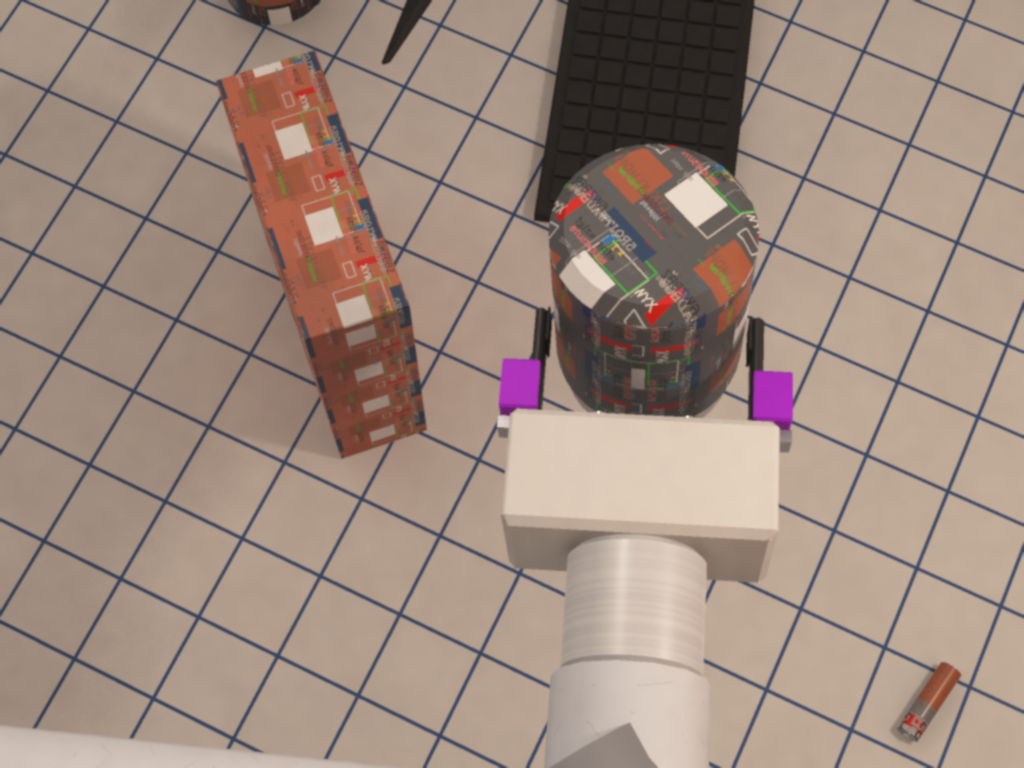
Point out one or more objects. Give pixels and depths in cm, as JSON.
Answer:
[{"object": "box", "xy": [328, 251], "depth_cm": 86.7}]

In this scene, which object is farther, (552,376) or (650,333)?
(552,376)

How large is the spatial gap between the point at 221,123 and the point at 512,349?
0.857ft

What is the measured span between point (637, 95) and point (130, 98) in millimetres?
351

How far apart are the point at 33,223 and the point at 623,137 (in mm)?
402

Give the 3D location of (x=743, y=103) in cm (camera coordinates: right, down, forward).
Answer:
(16.1, -19.5, 113.1)

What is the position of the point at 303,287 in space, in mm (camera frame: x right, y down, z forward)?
(-110, -51, 859)

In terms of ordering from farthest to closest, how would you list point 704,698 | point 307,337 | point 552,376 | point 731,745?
point 552,376
point 731,745
point 307,337
point 704,698

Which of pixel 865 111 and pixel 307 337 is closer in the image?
pixel 307 337

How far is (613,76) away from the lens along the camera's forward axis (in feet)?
3.671

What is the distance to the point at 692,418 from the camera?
619 millimetres

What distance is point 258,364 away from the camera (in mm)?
1063

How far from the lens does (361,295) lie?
2.815ft

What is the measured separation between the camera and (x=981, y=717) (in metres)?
0.985

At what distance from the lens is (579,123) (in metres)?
1.106

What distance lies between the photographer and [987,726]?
984 millimetres

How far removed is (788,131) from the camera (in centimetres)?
112.4

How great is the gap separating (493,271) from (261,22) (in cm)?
24.8
